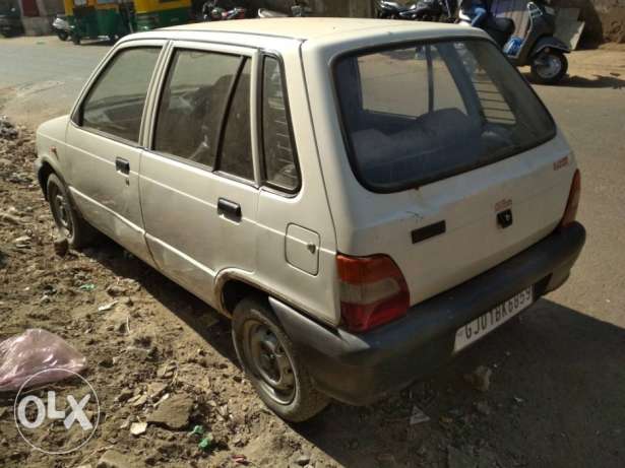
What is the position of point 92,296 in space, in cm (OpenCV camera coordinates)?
(-158, 45, 398)

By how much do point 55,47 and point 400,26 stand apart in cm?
2290

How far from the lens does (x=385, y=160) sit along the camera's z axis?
7.40 feet

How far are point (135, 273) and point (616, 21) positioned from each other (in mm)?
10154

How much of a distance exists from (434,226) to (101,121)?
2541mm

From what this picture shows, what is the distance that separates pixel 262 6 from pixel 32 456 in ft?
58.0

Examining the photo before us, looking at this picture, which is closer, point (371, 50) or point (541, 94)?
point (371, 50)

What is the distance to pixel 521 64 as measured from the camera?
919cm

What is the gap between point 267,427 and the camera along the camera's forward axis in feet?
9.07

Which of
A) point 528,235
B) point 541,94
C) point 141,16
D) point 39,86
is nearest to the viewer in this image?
point 528,235

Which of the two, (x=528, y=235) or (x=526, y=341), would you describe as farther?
(x=526, y=341)

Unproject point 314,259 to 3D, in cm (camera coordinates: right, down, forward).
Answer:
(1, 10, 217)

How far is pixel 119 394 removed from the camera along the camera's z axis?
2977 mm

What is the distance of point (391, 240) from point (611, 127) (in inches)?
227

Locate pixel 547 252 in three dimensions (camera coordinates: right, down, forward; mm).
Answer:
(1158, 90, 2729)

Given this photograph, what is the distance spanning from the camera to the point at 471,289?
2420 millimetres

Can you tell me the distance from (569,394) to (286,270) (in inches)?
64.5

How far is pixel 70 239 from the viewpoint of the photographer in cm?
470

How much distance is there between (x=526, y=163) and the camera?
259cm

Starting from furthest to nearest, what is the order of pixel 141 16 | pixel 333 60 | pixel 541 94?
pixel 141 16 > pixel 541 94 > pixel 333 60

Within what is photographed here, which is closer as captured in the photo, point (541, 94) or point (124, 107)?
point (124, 107)

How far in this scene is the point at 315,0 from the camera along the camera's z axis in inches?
630

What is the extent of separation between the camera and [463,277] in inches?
95.3
